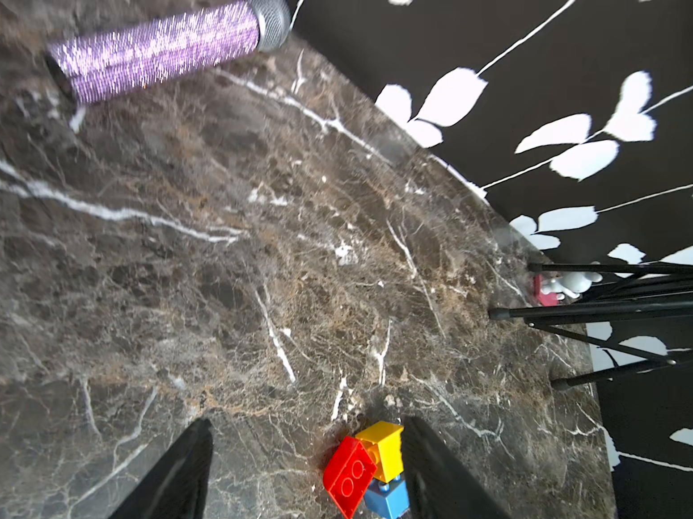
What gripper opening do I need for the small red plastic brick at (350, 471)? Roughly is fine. 0.04 metres.
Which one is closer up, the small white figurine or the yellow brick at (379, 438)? The yellow brick.
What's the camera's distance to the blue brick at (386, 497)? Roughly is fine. 0.26 metres.
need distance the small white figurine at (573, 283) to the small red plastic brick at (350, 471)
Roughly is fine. 0.53 metres.
